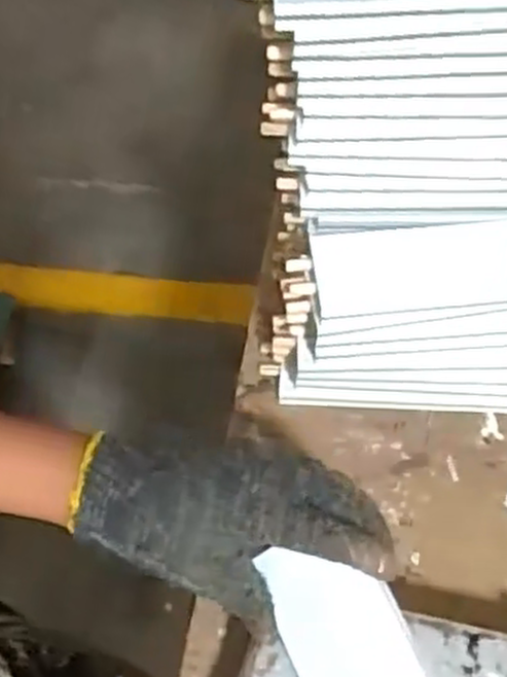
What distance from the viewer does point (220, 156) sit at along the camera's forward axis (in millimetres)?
1739

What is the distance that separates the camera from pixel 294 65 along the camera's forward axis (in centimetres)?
48.5

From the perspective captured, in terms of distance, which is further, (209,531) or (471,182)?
(471,182)

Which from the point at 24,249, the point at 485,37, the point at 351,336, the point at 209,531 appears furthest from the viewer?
the point at 24,249

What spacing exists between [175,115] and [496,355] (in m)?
1.55

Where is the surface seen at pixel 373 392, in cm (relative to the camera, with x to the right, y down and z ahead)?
(8.8, 4.0, 59.3)

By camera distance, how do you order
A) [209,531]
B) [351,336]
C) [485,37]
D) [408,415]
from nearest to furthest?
1. [209,531]
2. [485,37]
3. [351,336]
4. [408,415]

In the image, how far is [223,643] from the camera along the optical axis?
51.5cm

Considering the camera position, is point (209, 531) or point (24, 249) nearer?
point (209, 531)

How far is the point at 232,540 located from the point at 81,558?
3.246 ft

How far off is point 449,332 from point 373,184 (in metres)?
0.11

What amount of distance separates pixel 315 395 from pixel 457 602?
180mm

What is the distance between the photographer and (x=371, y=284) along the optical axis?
528mm

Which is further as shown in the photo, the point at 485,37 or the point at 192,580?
the point at 485,37

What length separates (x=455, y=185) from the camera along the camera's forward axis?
0.55 meters

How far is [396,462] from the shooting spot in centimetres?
58.3

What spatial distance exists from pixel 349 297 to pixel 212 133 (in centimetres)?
135.7

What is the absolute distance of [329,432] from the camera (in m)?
0.60

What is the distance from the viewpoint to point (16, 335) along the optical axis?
179.1 centimetres

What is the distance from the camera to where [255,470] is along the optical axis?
0.42 metres

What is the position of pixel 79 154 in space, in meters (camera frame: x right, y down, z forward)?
(-0.398, -0.418, 1.985)

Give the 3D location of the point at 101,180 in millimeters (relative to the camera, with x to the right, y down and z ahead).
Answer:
(-335, -345, 1895)

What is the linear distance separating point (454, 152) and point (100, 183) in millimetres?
1442
